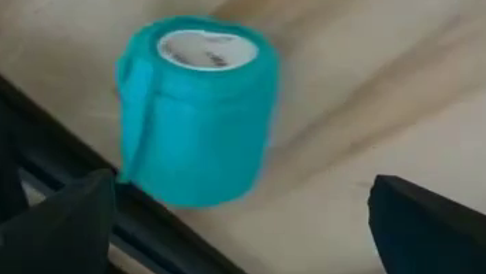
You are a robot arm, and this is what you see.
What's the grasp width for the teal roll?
About 50 mm.
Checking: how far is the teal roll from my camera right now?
About 146 mm.
